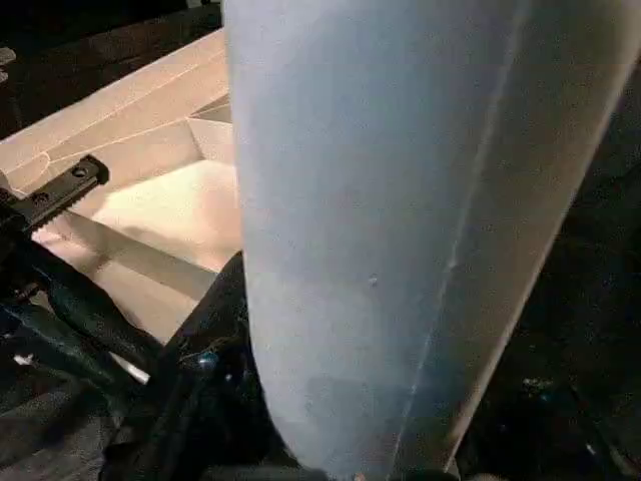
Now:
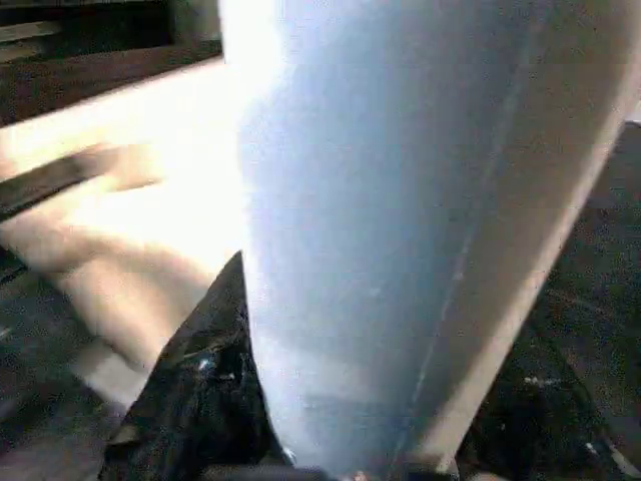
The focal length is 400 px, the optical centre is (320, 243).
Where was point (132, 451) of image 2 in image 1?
on the gripper
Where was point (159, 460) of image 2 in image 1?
on the gripper
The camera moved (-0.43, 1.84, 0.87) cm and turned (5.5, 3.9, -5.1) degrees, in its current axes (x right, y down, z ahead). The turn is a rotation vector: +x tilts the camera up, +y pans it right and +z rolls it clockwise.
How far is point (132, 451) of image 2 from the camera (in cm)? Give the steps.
Same point in image 1: it moves with the camera, so can't triangulate
Estimated depth ≈ 5.8 cm
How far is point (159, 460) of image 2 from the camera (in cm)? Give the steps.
Same point in image 1: it moves with the camera, so can't triangulate
Estimated depth ≈ 5.7 cm
